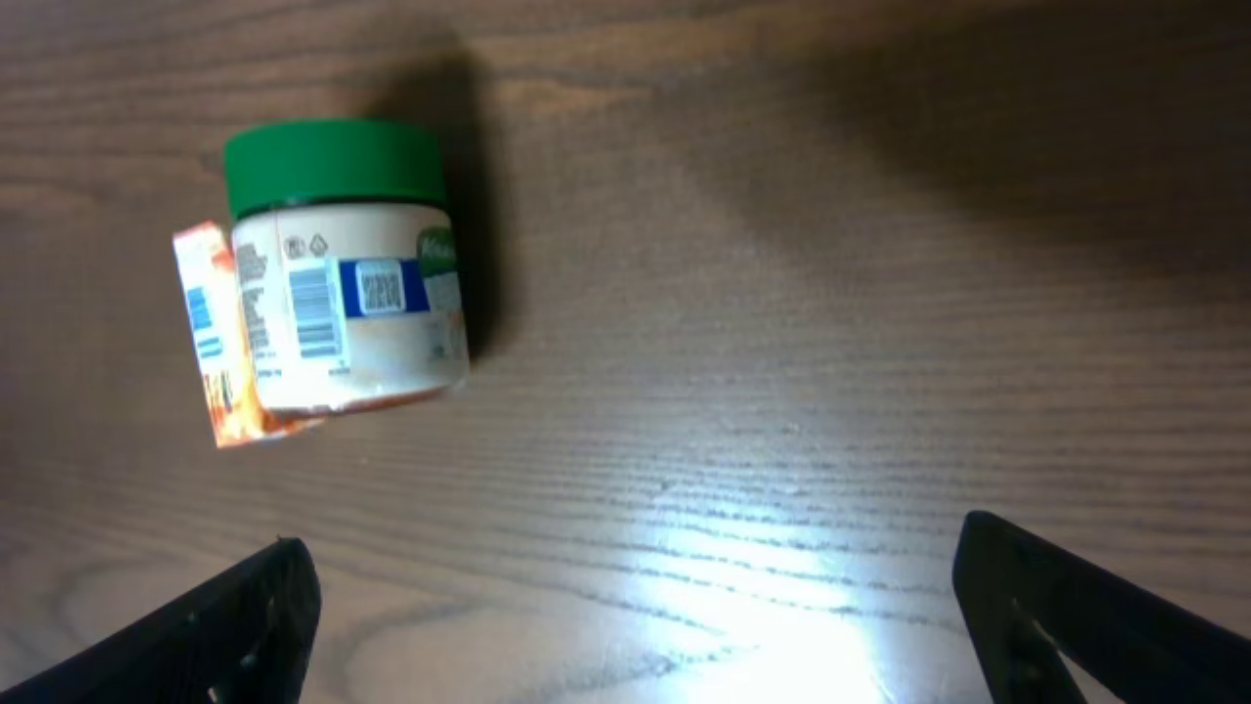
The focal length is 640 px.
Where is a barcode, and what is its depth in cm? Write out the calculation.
Position in the image: (309, 286)
Edges: (307, 271), (321, 356)
Span in the image = sqrt((321 - 307)**2 + (356 - 271)**2) = 86 px
True span ~ 2.4 cm
Depth = focal length * true span / span in the image = 640 * 2.4 / 86 = 17.9 cm
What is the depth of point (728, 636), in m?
0.214
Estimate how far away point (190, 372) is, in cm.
29.3
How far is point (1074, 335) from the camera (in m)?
0.169
